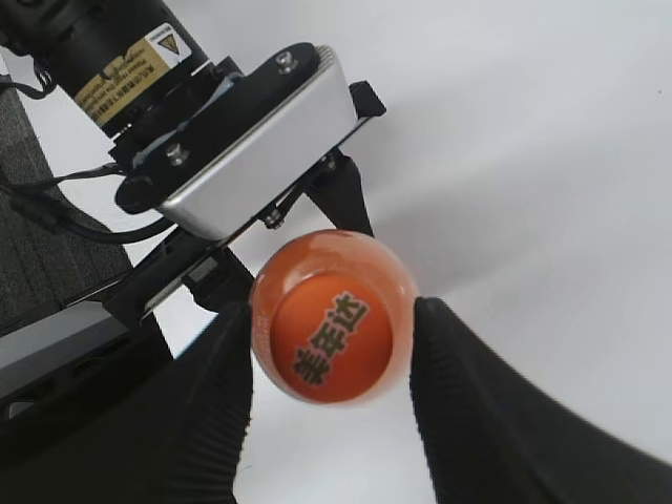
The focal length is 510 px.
**Quick one: depth of the cap at x=331, y=335? Roughly is fine.**
The depth of the cap at x=331, y=335 is 116 mm.

**Which one is more distant from the lens: pixel x=492, y=407 or pixel x=184, y=48?**
Between pixel x=492, y=407 and pixel x=184, y=48, the one lying at greater depth is pixel x=184, y=48.

**I want to know how far the cap at x=331, y=335 is from pixel x=643, y=49. Roughly is fine.**
The straight-line distance between the cap at x=331, y=335 and pixel x=643, y=49 is 362 mm.

